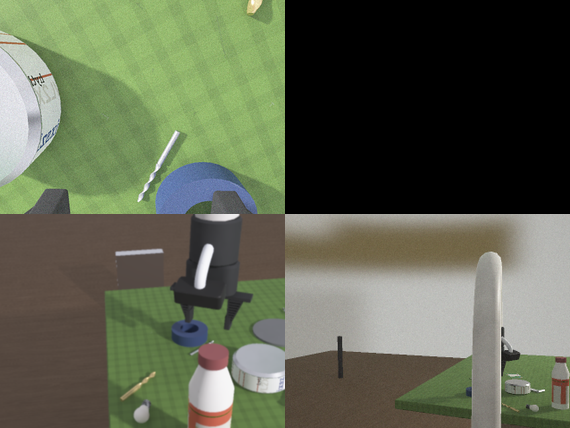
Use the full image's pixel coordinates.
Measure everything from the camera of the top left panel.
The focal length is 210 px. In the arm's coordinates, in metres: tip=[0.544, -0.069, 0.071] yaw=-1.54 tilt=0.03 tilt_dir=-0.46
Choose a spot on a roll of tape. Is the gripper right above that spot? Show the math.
Roll of tape: at (197, 188)
Where the gripper would land: (140, 143)
Gap right in the image ≈ 0.034 m
Gap up in the image ≈ -0.020 m
Image right, in the arm's axes = (cos(yaw), sin(yaw)) = (cos(-1.54), sin(-1.54)) = (0.031, -1.000)
Image up, in the arm's axes = (-sin(yaw), cos(yaw)) = (1.000, 0.031)
Move = gap right × image right + gap up × image up = 0.034 × (0.031, -1.000) + (-0.020) × (1.000, 0.031) = (-0.019, -0.035) m
New position = tip + move = (0.544, -0.069) + (-0.019, -0.035) = (0.525, -0.104) m
Length of the move = √((-0.019)² + (-0.035)²) = 0.040 m
Lined up (within 0.02 m)? 0.040 ≥ 0.02, so no
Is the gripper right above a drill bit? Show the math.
Drill bit: at (159, 162)
Where the gripper would land: (140, 143)
Gap right in the image ≈ 0.014 m
Gap up in the image ≈ -0.012 m
Image right, in the arm's axes = (cos(yaw), sin(yaw)) = (cos(-1.54), sin(-1.54)) = (0.031, -1.000)
Image up, in the arm's axes = (-sin(yaw), cos(yaw)) = (1.000, 0.031)
Move = gap right × image right + gap up × image up = 0.014 × (0.031, -1.000) + (-0.012) × (1.000, 0.031) = (-0.012, -0.014) m
New position = tip + move = (0.544, -0.069) + (-0.012, -0.014) = (0.532, -0.083) m
Length of the move = √((-0.012)² + (-0.014)²) = 0.018 m
Lined up (within 0.02 m)? 0.018 < 0.02, so yes
